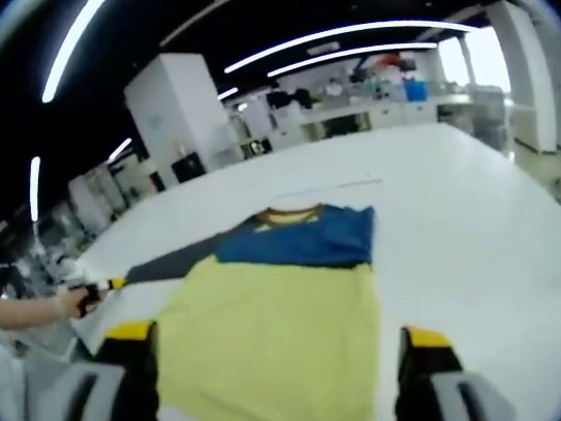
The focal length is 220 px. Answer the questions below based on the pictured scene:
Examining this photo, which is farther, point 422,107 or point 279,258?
point 422,107

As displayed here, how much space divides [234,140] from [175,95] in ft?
3.536

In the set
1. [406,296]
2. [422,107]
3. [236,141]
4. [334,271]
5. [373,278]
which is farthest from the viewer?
[236,141]

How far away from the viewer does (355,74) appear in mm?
5268

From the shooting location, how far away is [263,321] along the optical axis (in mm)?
256

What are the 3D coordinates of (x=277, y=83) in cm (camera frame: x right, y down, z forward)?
(-7.3, -393.1, 586.7)

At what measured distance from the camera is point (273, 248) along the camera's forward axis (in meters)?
0.389

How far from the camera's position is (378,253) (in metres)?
0.294

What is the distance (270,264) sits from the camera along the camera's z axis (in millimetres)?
357

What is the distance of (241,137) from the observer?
8.792 ft

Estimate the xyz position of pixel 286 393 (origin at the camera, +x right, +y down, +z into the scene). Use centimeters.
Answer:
(0.8, 18.2, 16.0)

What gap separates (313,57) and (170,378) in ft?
22.830

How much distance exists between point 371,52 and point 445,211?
6.966m

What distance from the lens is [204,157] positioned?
2772 mm

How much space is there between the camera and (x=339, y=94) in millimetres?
5149

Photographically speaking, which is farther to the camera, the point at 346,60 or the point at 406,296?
the point at 346,60

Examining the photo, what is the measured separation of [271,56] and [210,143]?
394.4cm
